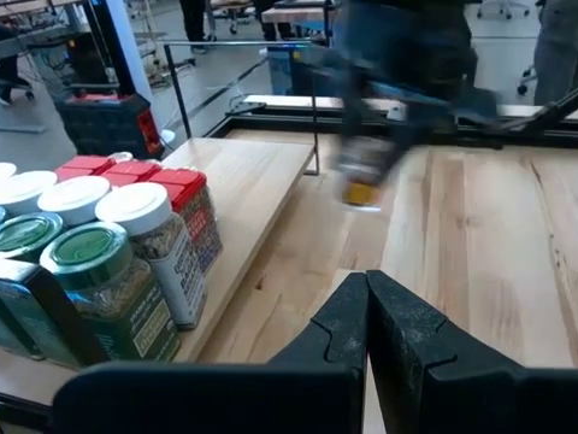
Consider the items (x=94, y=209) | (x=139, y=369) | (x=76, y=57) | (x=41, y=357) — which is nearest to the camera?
(x=139, y=369)

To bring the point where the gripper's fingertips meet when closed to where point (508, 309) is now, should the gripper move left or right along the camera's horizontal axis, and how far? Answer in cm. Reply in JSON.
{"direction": "right", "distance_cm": 18.0}

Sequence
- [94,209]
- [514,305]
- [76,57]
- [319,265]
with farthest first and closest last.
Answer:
[76,57] > [319,265] > [514,305] > [94,209]

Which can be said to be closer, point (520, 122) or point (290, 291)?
point (290, 291)

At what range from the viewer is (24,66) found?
13.091 ft

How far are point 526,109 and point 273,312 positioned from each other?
588mm

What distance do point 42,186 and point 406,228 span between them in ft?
1.153

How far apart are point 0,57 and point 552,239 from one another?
4.484 meters

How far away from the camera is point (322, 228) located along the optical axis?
18.42 inches

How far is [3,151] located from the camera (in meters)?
3.083

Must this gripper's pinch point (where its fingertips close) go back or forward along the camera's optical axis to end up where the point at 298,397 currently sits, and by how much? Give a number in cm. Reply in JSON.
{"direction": "back", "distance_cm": 7.4}

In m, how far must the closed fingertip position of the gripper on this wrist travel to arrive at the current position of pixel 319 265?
0.308

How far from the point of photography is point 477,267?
385 mm

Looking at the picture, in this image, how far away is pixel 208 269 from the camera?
358mm

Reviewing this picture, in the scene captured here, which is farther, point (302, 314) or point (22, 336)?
point (302, 314)

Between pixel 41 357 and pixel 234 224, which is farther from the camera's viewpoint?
pixel 234 224

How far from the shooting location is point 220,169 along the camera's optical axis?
0.522 meters

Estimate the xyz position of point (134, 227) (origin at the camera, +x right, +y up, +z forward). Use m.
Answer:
(-0.092, -0.006, 0.244)

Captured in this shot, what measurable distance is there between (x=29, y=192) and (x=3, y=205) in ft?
0.057

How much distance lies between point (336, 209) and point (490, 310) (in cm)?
22.3

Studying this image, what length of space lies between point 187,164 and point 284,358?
20.04 inches

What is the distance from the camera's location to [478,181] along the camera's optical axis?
0.515 m

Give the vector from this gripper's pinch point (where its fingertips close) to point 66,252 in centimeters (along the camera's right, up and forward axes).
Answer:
(-13.9, 0.1, 11.2)

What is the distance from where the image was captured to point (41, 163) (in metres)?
2.870

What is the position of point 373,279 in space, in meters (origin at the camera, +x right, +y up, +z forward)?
(0.021, -0.015, 0.096)

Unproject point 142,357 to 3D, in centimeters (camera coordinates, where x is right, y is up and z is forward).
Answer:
(-9.1, -8.8, 25.1)

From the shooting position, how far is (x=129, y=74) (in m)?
3.027
